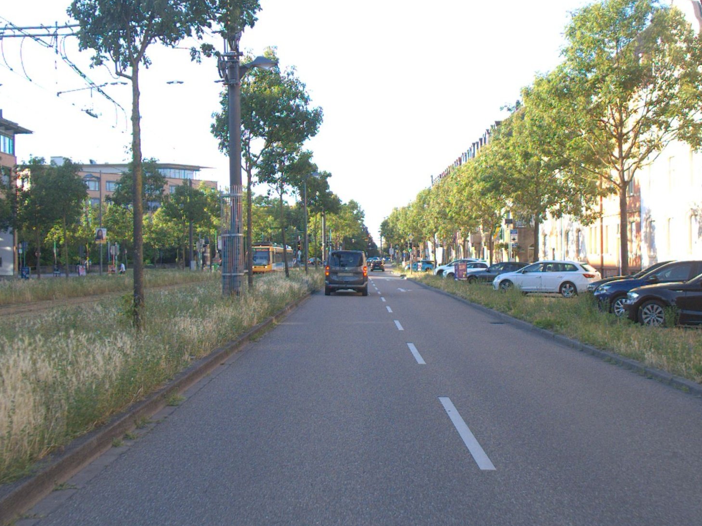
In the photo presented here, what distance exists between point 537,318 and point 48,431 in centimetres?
1450

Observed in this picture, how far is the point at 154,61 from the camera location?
12155mm

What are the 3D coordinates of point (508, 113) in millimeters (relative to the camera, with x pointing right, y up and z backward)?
(7307, 6668, -35936)

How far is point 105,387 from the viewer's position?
6.64m

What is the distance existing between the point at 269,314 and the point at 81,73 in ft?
26.9

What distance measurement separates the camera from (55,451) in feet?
18.1

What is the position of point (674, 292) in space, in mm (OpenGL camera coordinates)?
(6522, -562, -15578)

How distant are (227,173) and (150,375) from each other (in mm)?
11051

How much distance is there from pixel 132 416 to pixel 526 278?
86.5 ft

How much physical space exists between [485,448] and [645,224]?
142 ft

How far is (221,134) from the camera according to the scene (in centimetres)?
2419

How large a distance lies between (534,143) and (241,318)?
1259cm

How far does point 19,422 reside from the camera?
5.45m

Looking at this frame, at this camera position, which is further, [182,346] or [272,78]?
[272,78]

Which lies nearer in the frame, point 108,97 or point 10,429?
point 10,429

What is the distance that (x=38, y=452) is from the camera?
17.5ft

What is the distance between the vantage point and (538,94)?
1014 inches

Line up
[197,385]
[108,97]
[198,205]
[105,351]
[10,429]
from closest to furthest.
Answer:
[10,429]
[105,351]
[197,385]
[108,97]
[198,205]

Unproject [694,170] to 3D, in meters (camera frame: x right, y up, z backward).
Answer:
(17.75, 4.55, -39.82)

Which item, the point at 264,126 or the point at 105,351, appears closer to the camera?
the point at 105,351

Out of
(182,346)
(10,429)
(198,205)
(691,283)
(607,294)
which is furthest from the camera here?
(198,205)

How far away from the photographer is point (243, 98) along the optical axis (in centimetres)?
2386

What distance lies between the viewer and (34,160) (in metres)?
63.4
